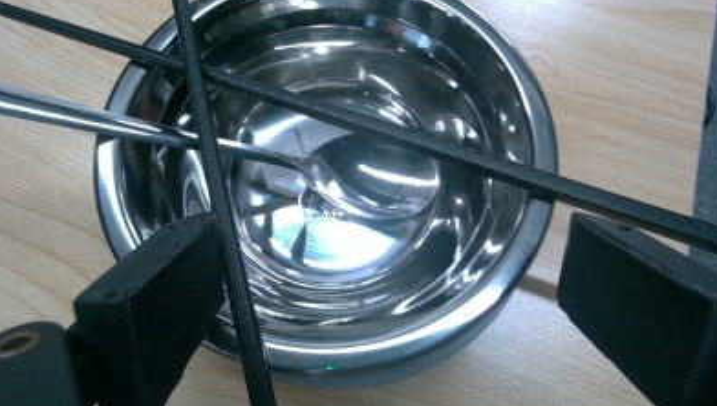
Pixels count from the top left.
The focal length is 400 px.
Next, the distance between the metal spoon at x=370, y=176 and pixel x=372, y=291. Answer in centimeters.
about 4.3 cm

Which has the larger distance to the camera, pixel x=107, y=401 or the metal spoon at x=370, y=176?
the metal spoon at x=370, y=176

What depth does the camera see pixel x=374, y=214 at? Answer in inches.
about 5.9 in

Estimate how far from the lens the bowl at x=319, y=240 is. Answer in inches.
about 6.0 in

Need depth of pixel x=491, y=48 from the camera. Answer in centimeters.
about 13.3 cm

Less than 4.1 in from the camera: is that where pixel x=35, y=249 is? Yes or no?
no

